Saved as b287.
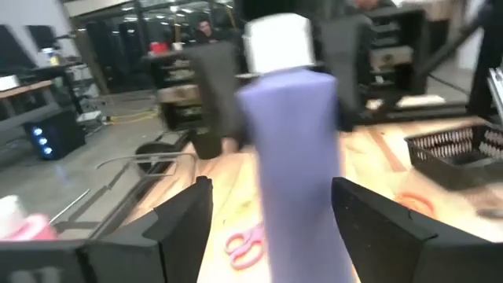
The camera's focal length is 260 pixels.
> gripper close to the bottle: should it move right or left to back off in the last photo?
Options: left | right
right
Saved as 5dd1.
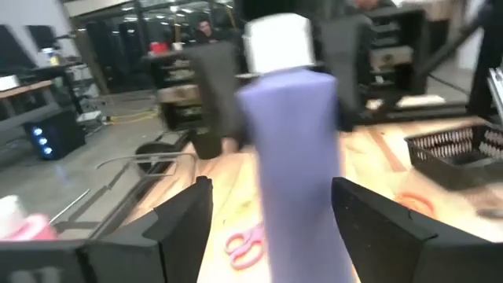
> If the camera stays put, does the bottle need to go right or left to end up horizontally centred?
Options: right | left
right
